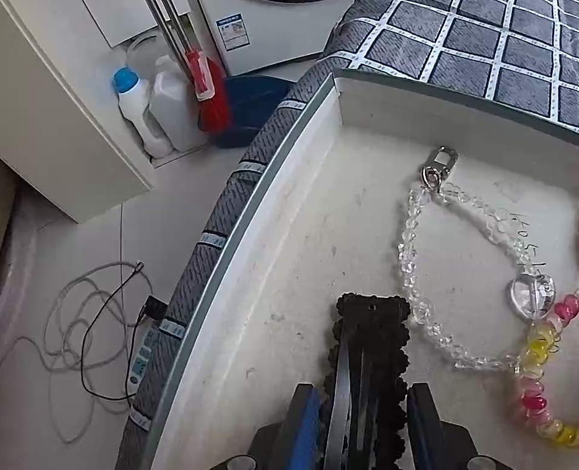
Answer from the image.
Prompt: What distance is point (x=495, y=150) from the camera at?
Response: The depth is 15.3 centimetres.

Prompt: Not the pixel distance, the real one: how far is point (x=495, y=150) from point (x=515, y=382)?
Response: That's roughly 10.5 centimetres.

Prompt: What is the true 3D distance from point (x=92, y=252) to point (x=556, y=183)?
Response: That's roughly 104.9 centimetres.

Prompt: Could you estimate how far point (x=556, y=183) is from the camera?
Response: I'd say 14.5 centimetres.

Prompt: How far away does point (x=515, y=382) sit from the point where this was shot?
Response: Its depth is about 11.2 centimetres.

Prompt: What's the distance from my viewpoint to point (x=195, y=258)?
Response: Looks like 17.2 centimetres.

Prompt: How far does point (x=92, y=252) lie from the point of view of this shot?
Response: 94.5 centimetres or so.

